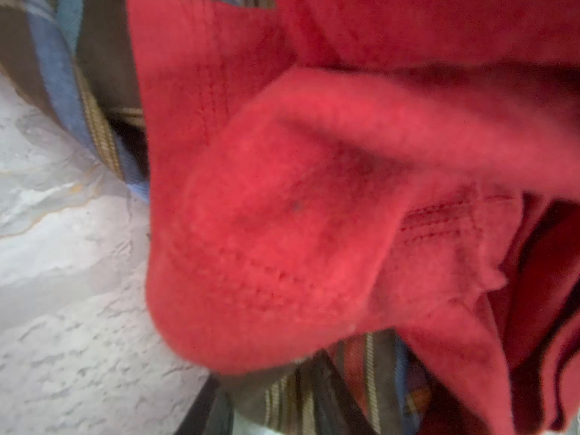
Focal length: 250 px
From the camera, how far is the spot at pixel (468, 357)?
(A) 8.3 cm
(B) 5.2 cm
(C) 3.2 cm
A
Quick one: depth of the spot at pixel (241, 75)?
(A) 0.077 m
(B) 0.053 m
A
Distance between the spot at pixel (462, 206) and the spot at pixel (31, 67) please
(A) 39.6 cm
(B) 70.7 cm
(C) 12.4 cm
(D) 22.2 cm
C
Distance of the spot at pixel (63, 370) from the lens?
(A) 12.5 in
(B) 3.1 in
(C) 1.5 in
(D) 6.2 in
B
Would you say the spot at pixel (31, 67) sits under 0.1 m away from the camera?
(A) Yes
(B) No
A
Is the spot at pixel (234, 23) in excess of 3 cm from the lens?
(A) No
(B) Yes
B
